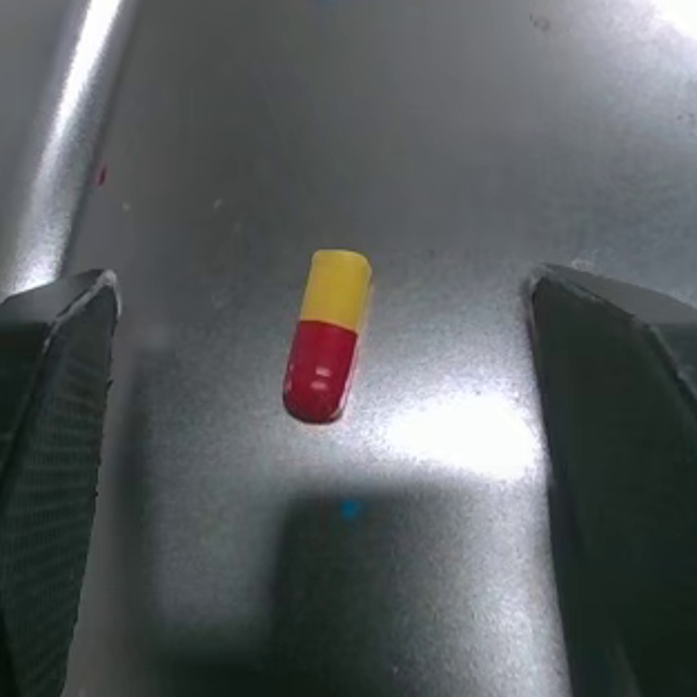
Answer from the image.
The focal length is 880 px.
What is the true length of the red-yellow capsule at (339, 283), not its size in pixels?
1: 0.5 cm
2: 1.0 cm
3: 2.1 cm
Answer: 3
Report the depth value at the red-yellow capsule at (339, 283).
1: 10.4 cm
2: 6.5 cm
Answer: 1
